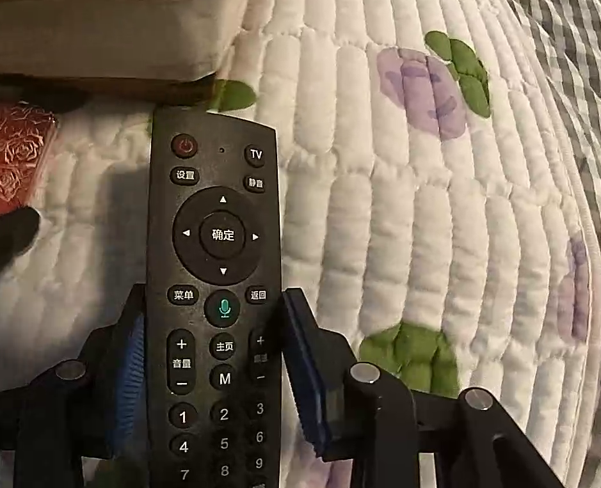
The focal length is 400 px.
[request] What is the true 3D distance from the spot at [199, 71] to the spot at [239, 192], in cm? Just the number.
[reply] 5.2
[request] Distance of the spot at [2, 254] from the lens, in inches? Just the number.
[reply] 4.4
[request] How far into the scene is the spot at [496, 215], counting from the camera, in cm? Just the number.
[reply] 13.7
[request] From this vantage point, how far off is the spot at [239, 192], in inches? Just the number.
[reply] 4.3
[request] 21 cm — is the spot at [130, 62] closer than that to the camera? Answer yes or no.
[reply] yes
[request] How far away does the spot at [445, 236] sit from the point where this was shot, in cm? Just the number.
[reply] 13.2
